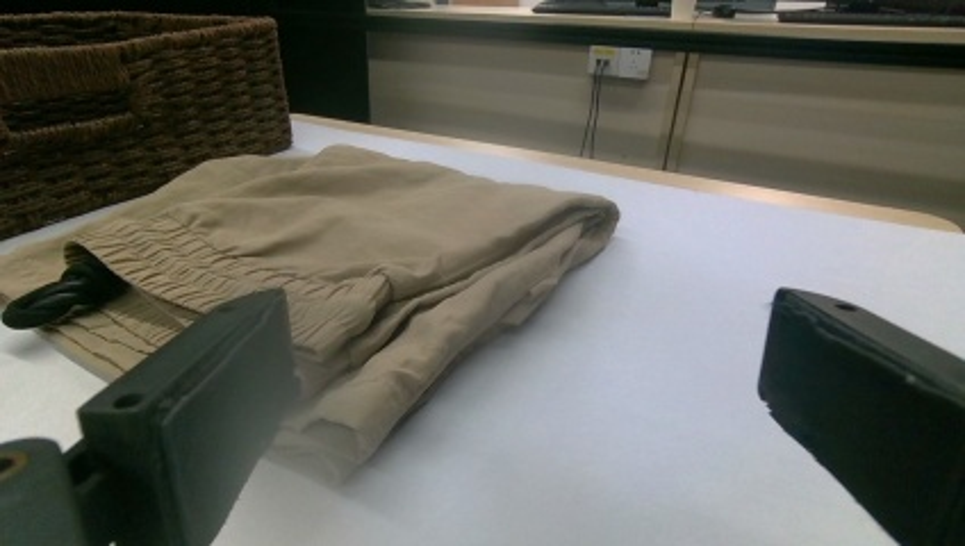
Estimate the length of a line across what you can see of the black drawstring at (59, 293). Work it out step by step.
Actual span ≈ 1.8 cm
Edge pixels: (52, 282), (72, 315)
Span in the image = √((72 − 52)² + (315 − 282)²) = 39 px
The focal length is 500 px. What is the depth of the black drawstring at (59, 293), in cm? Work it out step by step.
Depth = focal length × actual span / span in the image = 500 × 1.8 / 39 = 23.1 cm
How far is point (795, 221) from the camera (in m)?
0.366
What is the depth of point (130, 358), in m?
0.218
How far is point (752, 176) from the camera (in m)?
1.409
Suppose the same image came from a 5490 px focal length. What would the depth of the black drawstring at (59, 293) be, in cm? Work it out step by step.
Depth = focal length × actual span / span in the image = 5490 × 1.8 / 39 = 253.4 cm
